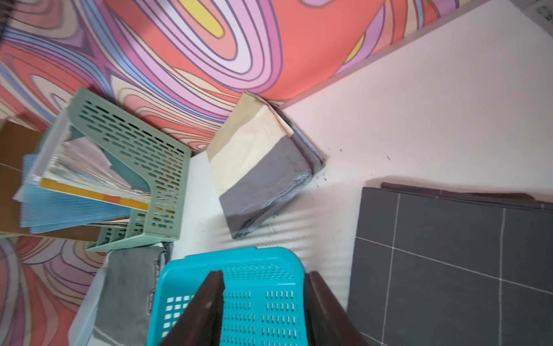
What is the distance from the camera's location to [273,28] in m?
0.345

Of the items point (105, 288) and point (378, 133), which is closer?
point (378, 133)

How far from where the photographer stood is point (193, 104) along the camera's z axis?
0.472 metres

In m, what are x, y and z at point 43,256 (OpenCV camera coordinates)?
(-0.707, 0.247, 0.609)

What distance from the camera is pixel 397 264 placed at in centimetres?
24.1

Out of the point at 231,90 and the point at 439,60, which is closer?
the point at 439,60

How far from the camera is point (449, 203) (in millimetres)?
234

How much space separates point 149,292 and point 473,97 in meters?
0.707

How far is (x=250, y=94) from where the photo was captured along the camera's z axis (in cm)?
45.2

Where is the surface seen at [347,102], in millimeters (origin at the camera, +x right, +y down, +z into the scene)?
(152, -126, 370)

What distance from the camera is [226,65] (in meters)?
0.397

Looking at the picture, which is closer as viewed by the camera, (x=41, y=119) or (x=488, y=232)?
(x=488, y=232)

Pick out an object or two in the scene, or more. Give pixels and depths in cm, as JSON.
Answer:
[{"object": "cream-and-grey pillowcase", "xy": [261, 167], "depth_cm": 39.8}]

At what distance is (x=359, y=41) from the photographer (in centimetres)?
37.2

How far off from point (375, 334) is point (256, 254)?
0.546 ft

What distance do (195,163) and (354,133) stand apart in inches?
16.86

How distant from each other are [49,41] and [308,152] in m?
0.494

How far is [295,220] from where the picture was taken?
1.112 feet
